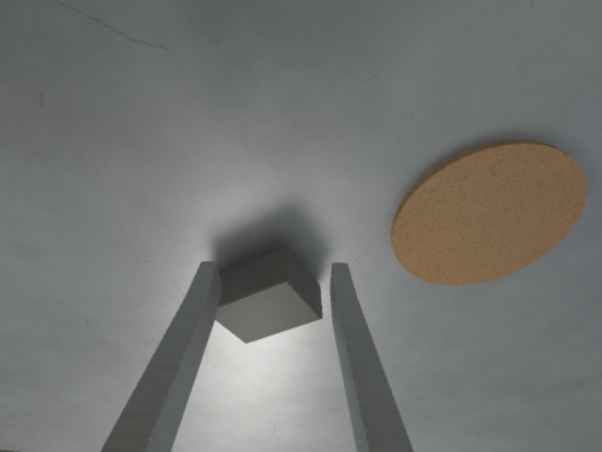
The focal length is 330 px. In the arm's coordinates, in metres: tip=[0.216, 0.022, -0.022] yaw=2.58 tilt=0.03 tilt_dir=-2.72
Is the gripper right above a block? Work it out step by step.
Block: pixel (268, 297)
Spot straight below the gripper: (279, 206)
Gap right in the image ≈ -0.005 m
Gap up in the image ≈ -0.041 m
Image right, in the arm's axes = (cos(yaw), sin(yaw)) = (cos(2.58), sin(2.58)) = (-0.846, 0.533)
Image up, in the arm's axes = (-sin(yaw), cos(yaw)) = (-0.533, -0.846)
Move = gap right · image right + gap up · image up = -0.005 · (-0.846, 0.533) + (-0.041) · (-0.533, -0.846) = (0.026, 0.032) m
Target = tip + move = (0.216, 0.022) + (0.026, 0.032) = (0.242, 0.054) m
Length of the move = √(0.026² + 0.032²) = 0.041 m
Lined up (within 0.02 m)? 0.041 ≥ 0.02, so no
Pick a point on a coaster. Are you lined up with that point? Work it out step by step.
Coaster: pixel (488, 212)
Spot straight below the gripper: (279, 206)
Gap right in the image ≈ 0.109 m
Gap up in the image ≈ 0.000 m
Image right, in the arm's axes = (cos(yaw), sin(yaw)) = (cos(2.58), sin(2.58)) = (-0.846, 0.533)
Image up, in the arm's axes = (-sin(yaw), cos(yaw)) = (-0.533, -0.846)
Move = gap right · image right + gap up · image up = 0.109 · (-0.846, 0.533) + 0.000 · (-0.533, -0.846) = (-0.092, 0.058) m
Target = tip + move = (0.216, 0.022) + (-0.092, 0.058) = (0.124, 0.080) m
Length of the move = √((-0.092)² + 0.058²) = 0.109 m
Lined up (within 0.02 m)? 0.109 ≥ 0.02, so no
